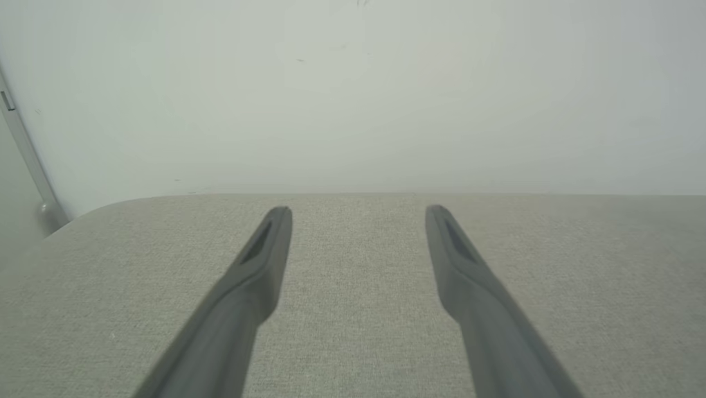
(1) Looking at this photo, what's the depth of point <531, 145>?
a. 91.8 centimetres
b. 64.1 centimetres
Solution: b
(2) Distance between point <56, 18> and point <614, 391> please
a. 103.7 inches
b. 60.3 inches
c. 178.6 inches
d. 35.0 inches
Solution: d
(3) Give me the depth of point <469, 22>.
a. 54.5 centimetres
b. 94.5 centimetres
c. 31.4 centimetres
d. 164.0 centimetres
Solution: a
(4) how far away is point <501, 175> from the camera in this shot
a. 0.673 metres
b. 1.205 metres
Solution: a
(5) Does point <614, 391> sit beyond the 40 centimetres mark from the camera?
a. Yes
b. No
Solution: b
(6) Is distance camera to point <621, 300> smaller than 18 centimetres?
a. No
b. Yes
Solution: a
